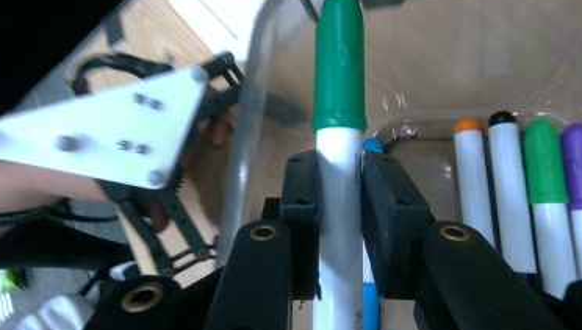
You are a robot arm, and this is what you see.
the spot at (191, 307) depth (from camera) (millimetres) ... 65
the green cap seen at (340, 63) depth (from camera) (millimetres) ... 100
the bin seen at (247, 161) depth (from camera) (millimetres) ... 121
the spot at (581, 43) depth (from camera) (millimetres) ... 198
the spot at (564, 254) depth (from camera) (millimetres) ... 161
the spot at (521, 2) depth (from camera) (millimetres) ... 217
